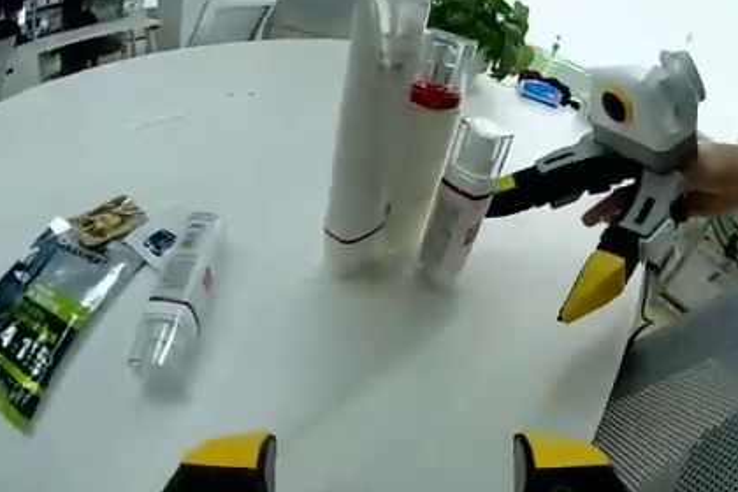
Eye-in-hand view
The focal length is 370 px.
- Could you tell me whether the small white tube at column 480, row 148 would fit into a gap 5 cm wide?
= Yes
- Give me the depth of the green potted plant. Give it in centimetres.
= 74.0
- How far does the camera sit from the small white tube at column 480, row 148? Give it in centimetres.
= 20.0
